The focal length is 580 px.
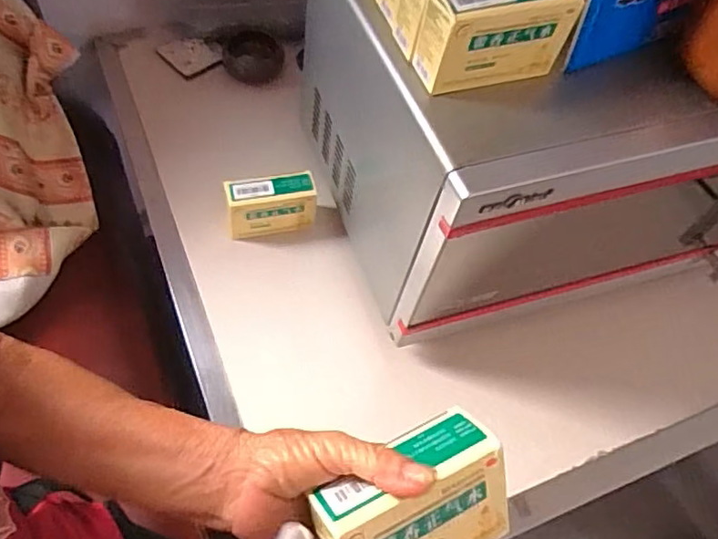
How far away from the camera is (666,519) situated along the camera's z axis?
1.10m

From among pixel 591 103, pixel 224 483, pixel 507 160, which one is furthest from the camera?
pixel 591 103

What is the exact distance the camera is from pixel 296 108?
2.709 feet

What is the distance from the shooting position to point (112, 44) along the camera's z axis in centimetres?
86.5

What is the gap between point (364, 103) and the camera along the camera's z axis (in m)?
0.99

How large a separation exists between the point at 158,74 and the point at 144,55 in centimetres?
4.4

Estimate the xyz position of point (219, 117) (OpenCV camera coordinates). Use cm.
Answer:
(-20.9, -22.6, 83.9)

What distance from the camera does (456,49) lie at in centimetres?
43.2

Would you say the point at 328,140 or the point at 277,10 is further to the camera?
the point at 277,10

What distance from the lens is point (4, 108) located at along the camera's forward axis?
62.5 cm

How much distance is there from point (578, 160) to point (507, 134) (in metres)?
0.05

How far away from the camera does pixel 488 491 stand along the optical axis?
0.33 metres

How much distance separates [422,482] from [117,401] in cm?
18.2

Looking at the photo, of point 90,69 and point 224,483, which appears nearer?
point 224,483

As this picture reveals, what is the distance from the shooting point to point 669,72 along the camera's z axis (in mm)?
522

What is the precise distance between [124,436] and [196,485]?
53 millimetres

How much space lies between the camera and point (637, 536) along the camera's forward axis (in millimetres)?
1104

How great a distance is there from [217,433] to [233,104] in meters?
0.63

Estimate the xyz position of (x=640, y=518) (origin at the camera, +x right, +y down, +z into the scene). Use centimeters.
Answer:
(48.1, 43.1, 110.5)

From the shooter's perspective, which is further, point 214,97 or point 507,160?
point 214,97

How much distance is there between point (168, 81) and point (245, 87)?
0.396ft

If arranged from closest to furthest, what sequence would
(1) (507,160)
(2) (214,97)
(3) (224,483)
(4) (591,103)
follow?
1. (3) (224,483)
2. (1) (507,160)
3. (4) (591,103)
4. (2) (214,97)

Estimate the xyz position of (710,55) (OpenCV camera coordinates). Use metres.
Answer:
(0.261, -0.162, 0.467)
